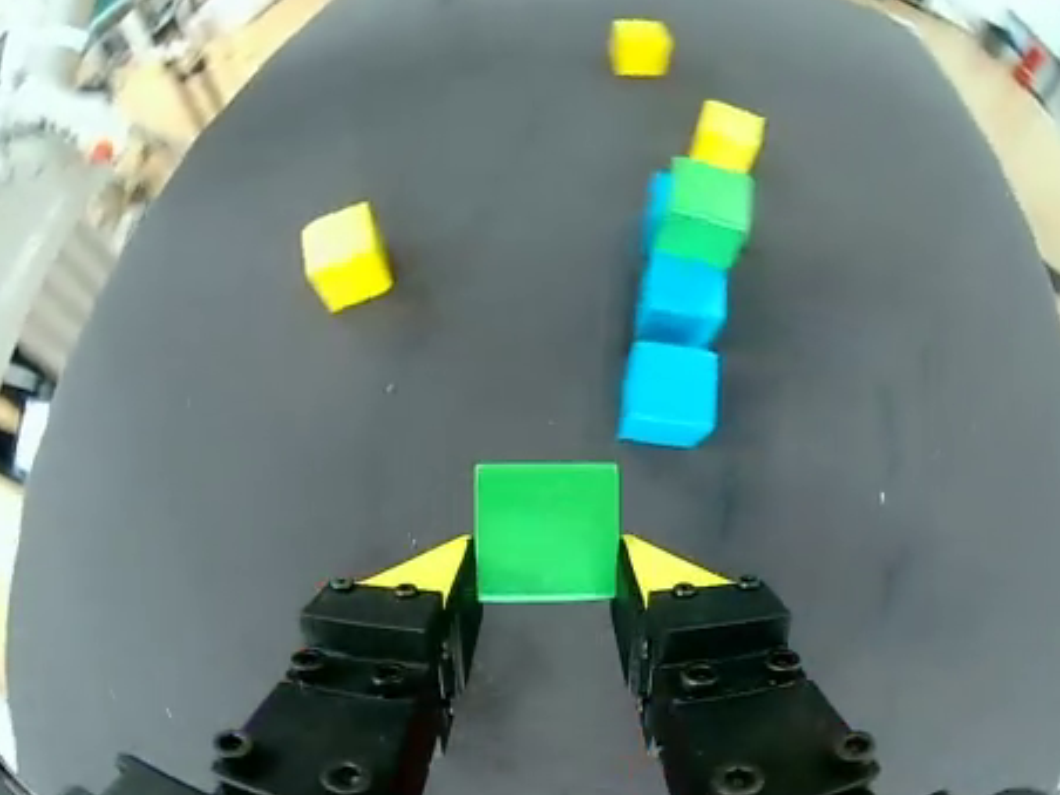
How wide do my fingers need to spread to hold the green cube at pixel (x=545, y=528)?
About 3.0 cm
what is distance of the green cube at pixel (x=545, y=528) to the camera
About 9.8 cm
